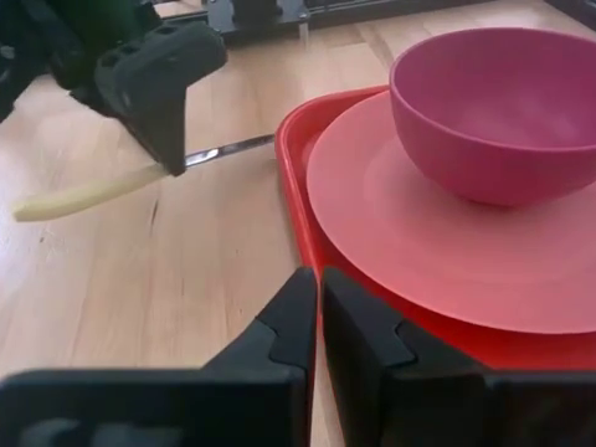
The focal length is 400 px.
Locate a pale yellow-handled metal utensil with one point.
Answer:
(86, 194)

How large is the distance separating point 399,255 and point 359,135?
0.120m

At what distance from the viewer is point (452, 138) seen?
21.9 centimetres

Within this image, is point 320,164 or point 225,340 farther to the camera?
point 320,164

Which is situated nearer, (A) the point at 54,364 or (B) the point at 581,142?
(A) the point at 54,364

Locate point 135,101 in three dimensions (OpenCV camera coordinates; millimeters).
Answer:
(-71, -54, 175)

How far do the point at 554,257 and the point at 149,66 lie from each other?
0.825 ft

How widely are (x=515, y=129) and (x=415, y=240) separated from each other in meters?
0.116

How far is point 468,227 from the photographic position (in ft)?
0.891

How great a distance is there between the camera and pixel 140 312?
0.825 ft

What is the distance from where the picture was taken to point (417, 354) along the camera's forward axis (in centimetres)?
6.4

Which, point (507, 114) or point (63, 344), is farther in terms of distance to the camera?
point (507, 114)

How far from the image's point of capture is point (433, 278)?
24.1cm

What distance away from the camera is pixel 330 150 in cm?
31.6

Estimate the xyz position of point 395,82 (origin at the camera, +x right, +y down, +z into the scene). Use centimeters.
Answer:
(6.3, -9.1, 26.2)

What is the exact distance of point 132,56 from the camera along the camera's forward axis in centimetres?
17.6

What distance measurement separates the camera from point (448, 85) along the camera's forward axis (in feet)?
0.983

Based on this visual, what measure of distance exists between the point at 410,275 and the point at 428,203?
7.1cm
